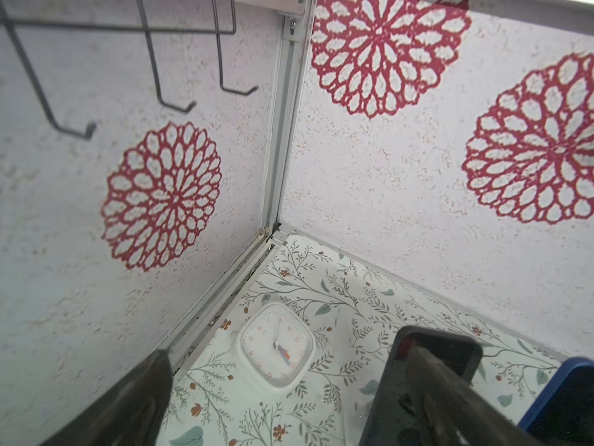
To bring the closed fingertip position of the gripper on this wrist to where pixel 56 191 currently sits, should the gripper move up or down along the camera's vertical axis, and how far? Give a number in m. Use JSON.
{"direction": "up", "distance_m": 0.071}

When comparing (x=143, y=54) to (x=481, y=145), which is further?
(x=481, y=145)

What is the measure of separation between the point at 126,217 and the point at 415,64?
1.270 feet

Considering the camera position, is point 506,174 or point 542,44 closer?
point 542,44

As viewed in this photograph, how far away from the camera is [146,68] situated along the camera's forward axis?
0.21m

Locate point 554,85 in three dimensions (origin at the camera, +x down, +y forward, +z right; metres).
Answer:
(-0.149, 0.287, 0.297)

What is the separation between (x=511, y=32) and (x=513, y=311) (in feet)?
1.35

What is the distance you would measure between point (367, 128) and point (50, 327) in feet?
1.43

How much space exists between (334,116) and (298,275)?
259 mm

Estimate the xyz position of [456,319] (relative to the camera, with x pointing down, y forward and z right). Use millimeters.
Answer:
(153, 425, 270)

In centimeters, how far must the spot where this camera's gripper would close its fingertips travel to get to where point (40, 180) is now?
20.9

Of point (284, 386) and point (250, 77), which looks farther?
point (250, 77)

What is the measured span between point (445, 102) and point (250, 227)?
1.241ft

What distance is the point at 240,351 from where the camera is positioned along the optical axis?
28.6cm

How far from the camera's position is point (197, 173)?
314 mm

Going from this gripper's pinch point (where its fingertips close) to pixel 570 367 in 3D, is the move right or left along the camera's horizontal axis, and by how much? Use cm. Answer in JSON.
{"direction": "right", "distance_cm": 20.6}

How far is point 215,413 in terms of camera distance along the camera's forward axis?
27.9cm

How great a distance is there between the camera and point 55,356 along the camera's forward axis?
0.23 metres

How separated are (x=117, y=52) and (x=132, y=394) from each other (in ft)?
0.72

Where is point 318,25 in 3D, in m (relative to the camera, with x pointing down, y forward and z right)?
(-0.267, 0.357, 0.031)

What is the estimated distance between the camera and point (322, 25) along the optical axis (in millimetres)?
354

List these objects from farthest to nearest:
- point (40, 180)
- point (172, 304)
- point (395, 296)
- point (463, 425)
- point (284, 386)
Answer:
1. point (395, 296)
2. point (172, 304)
3. point (284, 386)
4. point (40, 180)
5. point (463, 425)

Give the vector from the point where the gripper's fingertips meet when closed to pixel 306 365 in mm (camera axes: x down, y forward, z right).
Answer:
(110, 204, 12)

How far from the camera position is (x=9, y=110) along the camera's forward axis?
0.15m

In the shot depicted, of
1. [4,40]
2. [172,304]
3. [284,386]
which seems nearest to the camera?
[4,40]

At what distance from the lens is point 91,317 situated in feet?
0.82

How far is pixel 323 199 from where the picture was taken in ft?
1.63
